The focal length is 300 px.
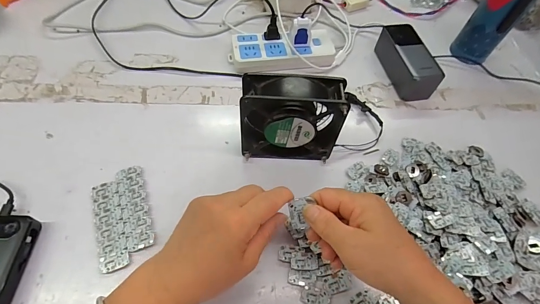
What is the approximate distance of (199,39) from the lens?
0.545 m

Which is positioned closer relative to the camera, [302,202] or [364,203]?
[364,203]

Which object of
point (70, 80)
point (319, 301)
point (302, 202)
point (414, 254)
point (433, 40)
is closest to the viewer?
point (414, 254)

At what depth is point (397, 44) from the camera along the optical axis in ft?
1.581

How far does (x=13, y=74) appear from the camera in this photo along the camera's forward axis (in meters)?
0.478

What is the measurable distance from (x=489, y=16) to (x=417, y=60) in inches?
5.50

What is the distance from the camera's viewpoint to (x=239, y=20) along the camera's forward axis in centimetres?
57.3

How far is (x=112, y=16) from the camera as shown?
554 mm

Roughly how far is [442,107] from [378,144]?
0.139 m

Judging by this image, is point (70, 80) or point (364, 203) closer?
point (364, 203)

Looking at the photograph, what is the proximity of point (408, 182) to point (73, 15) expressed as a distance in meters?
0.633

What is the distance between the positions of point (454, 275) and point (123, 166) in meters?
0.415

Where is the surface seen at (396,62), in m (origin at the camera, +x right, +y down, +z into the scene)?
(0.204, -0.143, 0.484)

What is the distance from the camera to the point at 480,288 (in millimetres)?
327

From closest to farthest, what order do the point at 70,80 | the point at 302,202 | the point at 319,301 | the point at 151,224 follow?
the point at 302,202
the point at 319,301
the point at 151,224
the point at 70,80

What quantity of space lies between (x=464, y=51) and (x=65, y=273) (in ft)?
2.209

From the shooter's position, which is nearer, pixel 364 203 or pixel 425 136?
pixel 364 203

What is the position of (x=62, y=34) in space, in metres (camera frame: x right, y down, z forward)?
(-0.363, -0.206, 0.528)

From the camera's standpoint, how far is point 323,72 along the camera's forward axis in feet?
1.673

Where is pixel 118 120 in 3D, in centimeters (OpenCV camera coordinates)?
(-21.7, -4.6, 43.3)

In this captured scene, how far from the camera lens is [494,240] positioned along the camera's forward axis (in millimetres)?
344

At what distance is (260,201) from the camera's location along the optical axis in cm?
25.2

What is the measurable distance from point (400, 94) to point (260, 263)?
0.343 m
